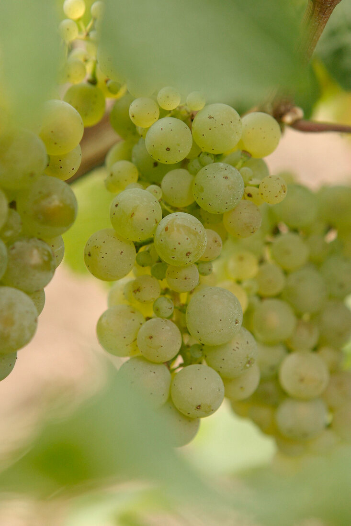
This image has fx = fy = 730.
<question>How far away from the viewer does point (202, 131) sit? [centimetres]</question>
<answer>19.1 centimeters.</answer>
<question>I wonder if point (69, 31) is further away from the camera than the green grape seen at (47, 207). (yes/no)</question>
<answer>Yes.</answer>
<question>Straight-line distance, point (202, 131) to the green grape seen at (47, 207)? [centimetres]</question>
<answer>5.0 centimeters.</answer>
<question>the camera and point (165, 19) more than 30 centimeters apart? (yes/no)</question>
<answer>No.</answer>
<question>Distance of point (191, 381) from the lens? [centimetres]</question>
<answer>19.6 centimeters.</answer>
<question>distance point (165, 19) and point (191, 381)
[centimetres]</question>
<answer>10.2 centimeters.</answer>
